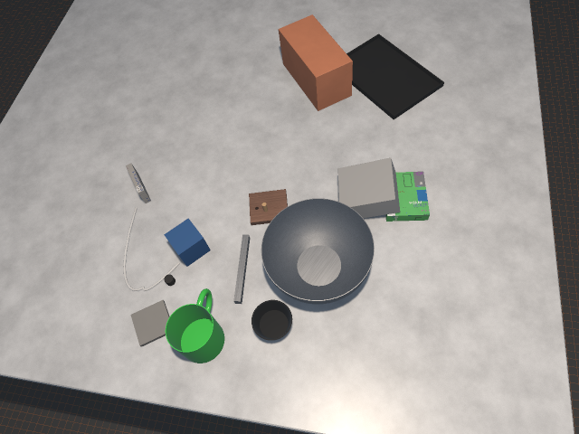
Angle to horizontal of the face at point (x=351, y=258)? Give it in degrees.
37
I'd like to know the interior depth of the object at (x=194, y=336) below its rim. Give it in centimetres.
8
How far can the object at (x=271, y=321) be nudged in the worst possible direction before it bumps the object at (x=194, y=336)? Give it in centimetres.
5
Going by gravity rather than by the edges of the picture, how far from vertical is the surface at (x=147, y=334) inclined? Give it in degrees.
89
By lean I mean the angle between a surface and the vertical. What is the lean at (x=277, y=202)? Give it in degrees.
90
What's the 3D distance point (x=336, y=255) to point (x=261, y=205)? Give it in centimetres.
17
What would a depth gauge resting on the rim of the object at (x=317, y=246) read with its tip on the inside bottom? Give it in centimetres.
8
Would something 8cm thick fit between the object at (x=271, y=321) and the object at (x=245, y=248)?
No.
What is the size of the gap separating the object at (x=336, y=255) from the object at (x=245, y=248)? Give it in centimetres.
6
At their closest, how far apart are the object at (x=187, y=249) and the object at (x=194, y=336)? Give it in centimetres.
8
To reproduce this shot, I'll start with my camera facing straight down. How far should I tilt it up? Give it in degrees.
30
